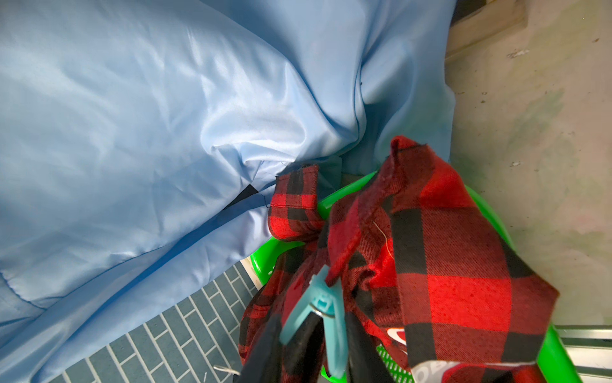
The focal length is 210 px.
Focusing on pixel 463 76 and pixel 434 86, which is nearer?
pixel 434 86

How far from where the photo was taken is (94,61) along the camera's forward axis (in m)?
0.156

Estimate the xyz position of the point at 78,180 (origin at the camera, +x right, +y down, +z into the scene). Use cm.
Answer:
(-19.9, -1.4, 18.5)

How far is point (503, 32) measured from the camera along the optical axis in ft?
0.424

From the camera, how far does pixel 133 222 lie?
0.672 ft

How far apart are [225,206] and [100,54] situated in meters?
0.162

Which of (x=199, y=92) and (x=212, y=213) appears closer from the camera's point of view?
(x=199, y=92)

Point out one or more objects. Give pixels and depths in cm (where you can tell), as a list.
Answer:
- red shirt [457, 264]: 11.1 cm
- teal peg [325, 305]

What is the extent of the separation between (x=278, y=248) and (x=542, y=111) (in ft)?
1.109

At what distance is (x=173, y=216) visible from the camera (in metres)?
0.225

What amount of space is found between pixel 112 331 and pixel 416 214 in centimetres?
26.2

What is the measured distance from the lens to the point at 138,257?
21.5 centimetres

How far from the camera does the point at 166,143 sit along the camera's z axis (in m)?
0.220

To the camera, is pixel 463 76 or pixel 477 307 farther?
pixel 463 76

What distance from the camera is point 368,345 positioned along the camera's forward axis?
73 millimetres

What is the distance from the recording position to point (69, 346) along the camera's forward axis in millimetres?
171

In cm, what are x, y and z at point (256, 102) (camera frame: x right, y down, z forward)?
(-5.4, -9.1, 22.2)

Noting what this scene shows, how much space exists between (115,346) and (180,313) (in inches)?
5.97
